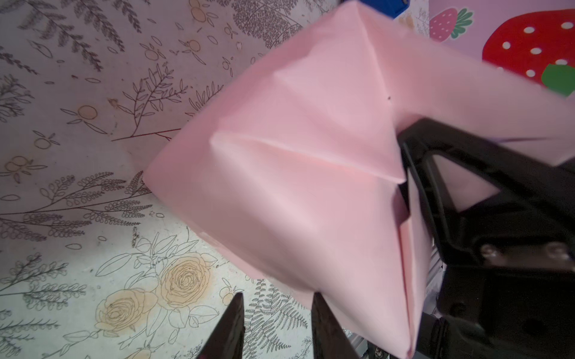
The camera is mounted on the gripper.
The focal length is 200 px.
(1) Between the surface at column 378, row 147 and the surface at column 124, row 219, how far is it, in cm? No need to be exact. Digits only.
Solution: 16
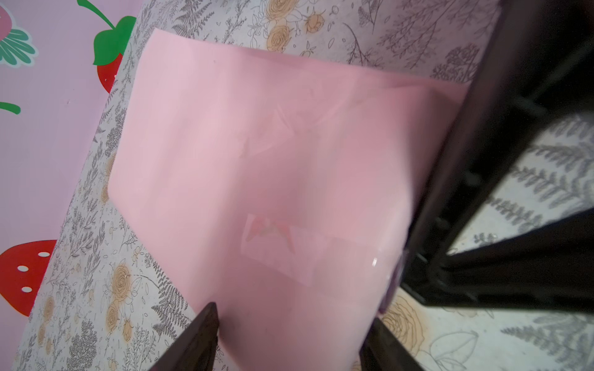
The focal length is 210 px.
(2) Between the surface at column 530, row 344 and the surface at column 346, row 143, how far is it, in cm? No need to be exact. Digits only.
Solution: 13
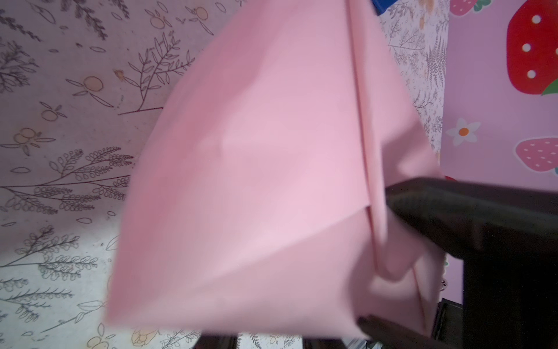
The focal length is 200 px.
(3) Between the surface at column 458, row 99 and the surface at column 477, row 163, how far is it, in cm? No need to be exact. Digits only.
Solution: 16
